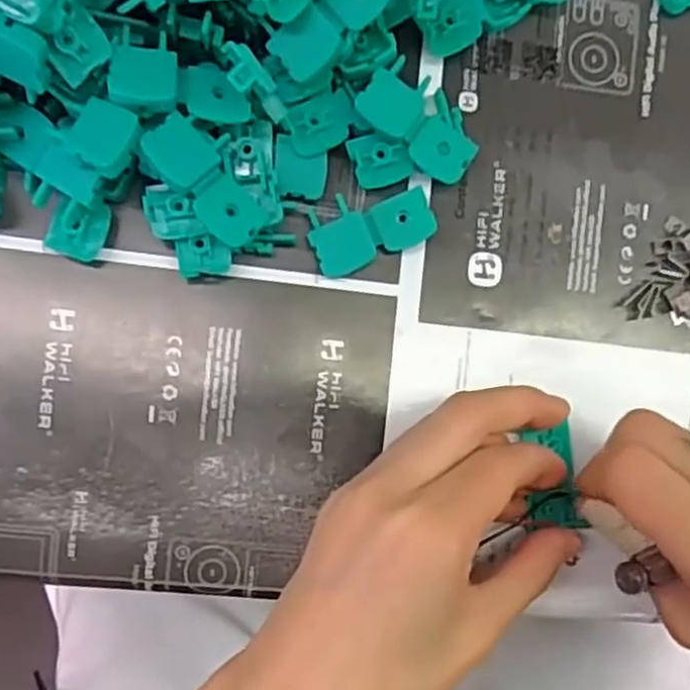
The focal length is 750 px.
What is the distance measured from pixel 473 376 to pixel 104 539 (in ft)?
0.462

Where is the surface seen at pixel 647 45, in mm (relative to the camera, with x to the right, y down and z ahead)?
(112, -109, 289)

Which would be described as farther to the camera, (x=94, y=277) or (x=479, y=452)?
(x=94, y=277)

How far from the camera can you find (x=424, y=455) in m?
0.226

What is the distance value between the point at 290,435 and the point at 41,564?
0.306ft

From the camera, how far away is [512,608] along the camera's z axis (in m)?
0.235

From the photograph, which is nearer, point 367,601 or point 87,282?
point 367,601

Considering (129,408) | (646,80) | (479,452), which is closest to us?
(479,452)

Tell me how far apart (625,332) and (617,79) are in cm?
9.3

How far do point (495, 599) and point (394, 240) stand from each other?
0.415 feet

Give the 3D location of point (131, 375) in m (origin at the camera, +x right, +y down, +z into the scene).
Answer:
(-0.072, 0.011, 0.259)

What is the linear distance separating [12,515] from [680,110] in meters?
0.278

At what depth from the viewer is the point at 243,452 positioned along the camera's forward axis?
0.261 m

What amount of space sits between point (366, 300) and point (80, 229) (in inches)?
3.83

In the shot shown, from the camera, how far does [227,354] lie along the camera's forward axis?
0.867 ft

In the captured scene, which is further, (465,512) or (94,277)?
(94,277)

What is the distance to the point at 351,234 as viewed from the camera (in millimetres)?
267

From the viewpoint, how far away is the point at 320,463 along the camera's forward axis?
263 mm

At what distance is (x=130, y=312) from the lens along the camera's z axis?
0.262 meters

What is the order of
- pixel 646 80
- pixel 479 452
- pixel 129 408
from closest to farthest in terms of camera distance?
1. pixel 479 452
2. pixel 129 408
3. pixel 646 80

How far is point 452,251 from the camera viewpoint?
0.275 metres

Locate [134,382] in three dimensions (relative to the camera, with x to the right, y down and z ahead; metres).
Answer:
(-0.071, 0.013, 0.259)

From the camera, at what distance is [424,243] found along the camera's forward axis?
27.4 centimetres
